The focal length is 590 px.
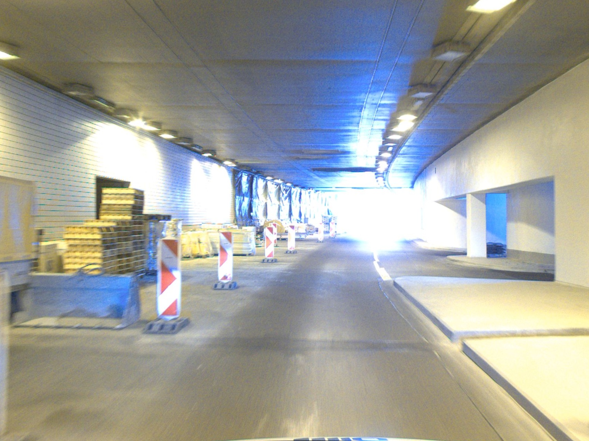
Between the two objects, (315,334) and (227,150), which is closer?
(315,334)

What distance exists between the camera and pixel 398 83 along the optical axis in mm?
13566

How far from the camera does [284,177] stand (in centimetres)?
4735

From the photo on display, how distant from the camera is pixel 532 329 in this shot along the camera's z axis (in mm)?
7489

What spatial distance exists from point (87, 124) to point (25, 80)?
351 cm

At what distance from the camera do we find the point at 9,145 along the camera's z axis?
41.1 ft

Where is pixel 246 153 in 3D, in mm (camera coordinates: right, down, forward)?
(-2347, -3099, 28975)

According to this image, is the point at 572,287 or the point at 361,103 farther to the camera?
the point at 361,103

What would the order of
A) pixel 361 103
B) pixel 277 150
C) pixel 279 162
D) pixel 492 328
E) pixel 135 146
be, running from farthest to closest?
pixel 279 162, pixel 277 150, pixel 135 146, pixel 361 103, pixel 492 328

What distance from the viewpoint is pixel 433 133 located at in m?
21.5

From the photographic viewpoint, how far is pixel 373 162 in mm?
32653

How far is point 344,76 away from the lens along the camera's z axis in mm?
12868

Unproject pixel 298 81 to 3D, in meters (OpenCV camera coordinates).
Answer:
(0.09, -2.99, 13.36)

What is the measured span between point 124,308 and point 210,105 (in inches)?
353

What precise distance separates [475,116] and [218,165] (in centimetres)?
1767

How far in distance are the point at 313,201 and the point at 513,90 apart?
183 ft

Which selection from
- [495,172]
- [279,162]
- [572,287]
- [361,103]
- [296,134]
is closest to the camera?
[572,287]

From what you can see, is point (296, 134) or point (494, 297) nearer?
point (494, 297)

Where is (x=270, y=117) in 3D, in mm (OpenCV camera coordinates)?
(-726, -3018, 18170)

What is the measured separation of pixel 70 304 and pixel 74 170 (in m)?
7.68

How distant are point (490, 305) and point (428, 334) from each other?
2031 millimetres

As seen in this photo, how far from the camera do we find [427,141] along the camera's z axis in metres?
23.5

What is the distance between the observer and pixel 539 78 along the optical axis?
507 inches
